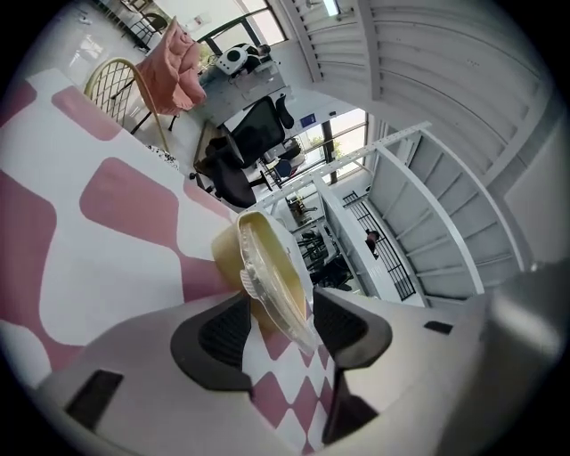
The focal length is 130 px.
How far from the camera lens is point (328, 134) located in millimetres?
4039

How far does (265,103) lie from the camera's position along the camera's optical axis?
806 millimetres

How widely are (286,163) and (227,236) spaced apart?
137.69 inches

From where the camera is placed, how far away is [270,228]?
22.5cm

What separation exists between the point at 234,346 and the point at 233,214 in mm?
199

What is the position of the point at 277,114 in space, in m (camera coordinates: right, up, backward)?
(-0.062, 0.947, -0.948)

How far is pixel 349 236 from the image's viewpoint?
1.730 ft

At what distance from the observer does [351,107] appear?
3032 mm

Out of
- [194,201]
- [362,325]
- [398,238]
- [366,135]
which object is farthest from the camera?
[366,135]

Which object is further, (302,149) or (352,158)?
(302,149)

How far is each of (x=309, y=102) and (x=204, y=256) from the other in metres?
4.233

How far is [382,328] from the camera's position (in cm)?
4.0

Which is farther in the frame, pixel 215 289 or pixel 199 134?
pixel 199 134

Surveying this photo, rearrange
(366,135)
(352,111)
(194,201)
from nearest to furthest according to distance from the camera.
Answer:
(194,201) < (352,111) < (366,135)

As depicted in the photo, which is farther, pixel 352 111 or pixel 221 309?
pixel 352 111

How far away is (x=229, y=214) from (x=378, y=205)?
116.6 cm

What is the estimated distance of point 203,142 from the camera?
1599mm

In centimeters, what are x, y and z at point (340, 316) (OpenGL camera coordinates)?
(3.1, -5.0, -6.2)

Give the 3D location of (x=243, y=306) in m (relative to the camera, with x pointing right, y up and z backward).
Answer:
(-0.027, -0.054, -0.080)

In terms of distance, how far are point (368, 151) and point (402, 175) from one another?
22.6 centimetres

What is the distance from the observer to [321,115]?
3137 millimetres

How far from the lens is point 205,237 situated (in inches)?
5.59

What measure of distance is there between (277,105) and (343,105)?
3733mm
